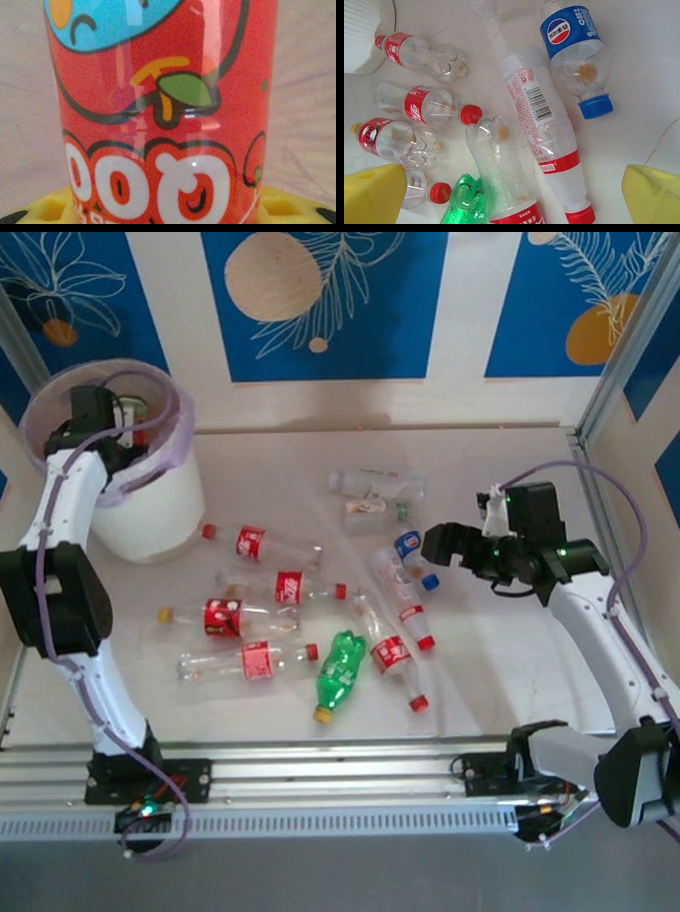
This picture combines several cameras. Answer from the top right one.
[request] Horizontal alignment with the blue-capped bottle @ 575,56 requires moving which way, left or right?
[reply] Right
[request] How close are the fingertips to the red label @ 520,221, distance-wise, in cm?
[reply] About 17.6 cm
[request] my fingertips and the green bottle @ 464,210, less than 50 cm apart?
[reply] Yes
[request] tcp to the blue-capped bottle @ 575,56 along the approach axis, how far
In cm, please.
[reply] About 14.9 cm
